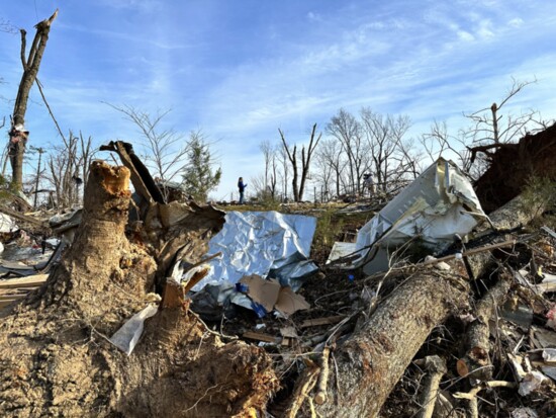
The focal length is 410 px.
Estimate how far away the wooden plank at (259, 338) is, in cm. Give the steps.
Edge pixels: (242, 333), (281, 340)
True size ≈ 36.5 cm
Size in the image = √((281 − 242)² + (340 − 333)²) = 40 px
Depth = focal length × true size / size in the image = 410 × 36.5 / 40 = 374.1 cm
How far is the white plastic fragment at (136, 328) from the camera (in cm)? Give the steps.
Edge pixels: (154, 302), (119, 349)
True size ≈ 29.0 cm
Size in the image = √((154 − 119)² + (349 − 302)²) = 59 px
Depth = focal length × true size / size in the image = 410 × 29.0 / 59 = 201.5 cm
